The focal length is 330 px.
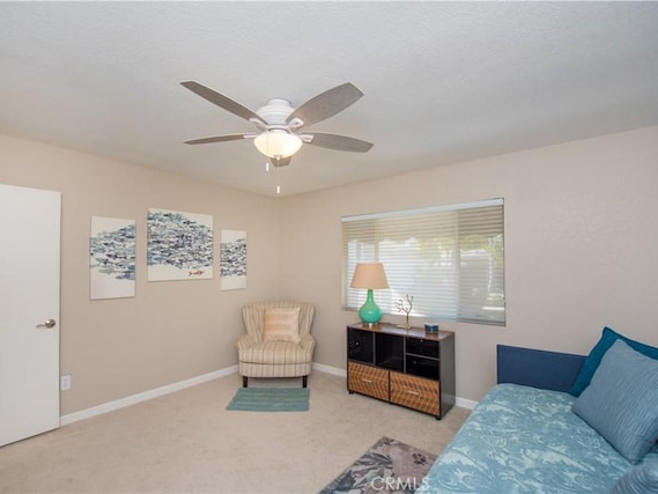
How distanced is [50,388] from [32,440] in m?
0.38

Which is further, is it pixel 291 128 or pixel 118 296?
pixel 118 296

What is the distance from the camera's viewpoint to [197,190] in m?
3.94

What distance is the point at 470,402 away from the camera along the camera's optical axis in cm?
323

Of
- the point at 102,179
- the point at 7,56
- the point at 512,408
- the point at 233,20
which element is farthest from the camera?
the point at 102,179

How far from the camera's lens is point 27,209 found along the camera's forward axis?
270 centimetres

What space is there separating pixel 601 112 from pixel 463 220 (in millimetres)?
1381

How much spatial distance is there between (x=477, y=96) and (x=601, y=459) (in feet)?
6.44

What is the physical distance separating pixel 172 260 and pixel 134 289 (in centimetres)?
49

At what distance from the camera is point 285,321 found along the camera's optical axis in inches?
164

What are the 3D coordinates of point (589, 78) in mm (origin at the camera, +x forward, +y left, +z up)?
(1803, -1421, 921)

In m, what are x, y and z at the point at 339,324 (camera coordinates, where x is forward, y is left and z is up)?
(4.26, -0.14, -1.00)

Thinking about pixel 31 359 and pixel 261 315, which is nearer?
pixel 31 359

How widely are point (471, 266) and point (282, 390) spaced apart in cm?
239

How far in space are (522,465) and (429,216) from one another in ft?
8.23

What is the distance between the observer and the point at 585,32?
4.74 feet

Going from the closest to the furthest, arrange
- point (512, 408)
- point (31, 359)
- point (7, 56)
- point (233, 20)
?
point (233, 20)
point (7, 56)
point (512, 408)
point (31, 359)

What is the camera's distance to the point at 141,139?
106 inches

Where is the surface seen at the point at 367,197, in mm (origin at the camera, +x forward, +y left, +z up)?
(4034, -468, 606)

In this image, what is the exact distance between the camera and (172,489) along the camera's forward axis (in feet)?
6.79

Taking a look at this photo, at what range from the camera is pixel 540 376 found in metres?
2.42

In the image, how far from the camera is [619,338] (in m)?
2.13
